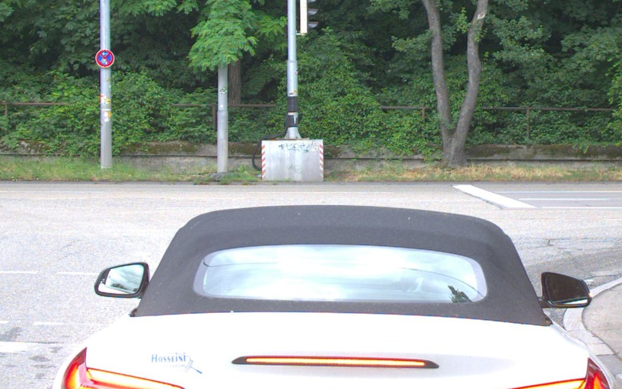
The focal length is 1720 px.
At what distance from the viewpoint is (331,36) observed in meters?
43.5

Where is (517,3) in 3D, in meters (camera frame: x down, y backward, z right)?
(-4.52, -40.71, 4.91)

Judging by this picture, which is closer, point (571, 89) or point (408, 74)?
point (571, 89)

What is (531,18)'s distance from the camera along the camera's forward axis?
136ft

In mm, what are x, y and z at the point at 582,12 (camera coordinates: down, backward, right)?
(-4389, -41600, 6597)

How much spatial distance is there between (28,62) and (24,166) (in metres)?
5.41

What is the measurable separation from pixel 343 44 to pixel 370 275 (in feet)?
120

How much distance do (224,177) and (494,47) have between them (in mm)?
9407

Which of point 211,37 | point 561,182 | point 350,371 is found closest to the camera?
point 350,371

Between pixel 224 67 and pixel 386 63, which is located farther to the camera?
pixel 386 63

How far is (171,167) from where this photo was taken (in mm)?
41034

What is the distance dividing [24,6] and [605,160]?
14.4 meters

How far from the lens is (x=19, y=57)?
44695 mm

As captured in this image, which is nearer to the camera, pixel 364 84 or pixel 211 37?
pixel 364 84

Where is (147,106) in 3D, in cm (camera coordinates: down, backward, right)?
(-210, -4122, -392)

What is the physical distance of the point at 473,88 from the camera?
41.4m

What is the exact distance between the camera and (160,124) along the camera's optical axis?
41.2 m

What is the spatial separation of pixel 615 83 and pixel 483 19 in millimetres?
4401

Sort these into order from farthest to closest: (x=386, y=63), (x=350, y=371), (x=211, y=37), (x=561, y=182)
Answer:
(x=211, y=37) → (x=386, y=63) → (x=561, y=182) → (x=350, y=371)

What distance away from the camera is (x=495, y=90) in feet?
135

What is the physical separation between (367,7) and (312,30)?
4.17 m

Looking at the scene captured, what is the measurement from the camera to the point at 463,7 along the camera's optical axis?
4086 cm

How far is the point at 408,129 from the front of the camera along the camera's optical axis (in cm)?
4134
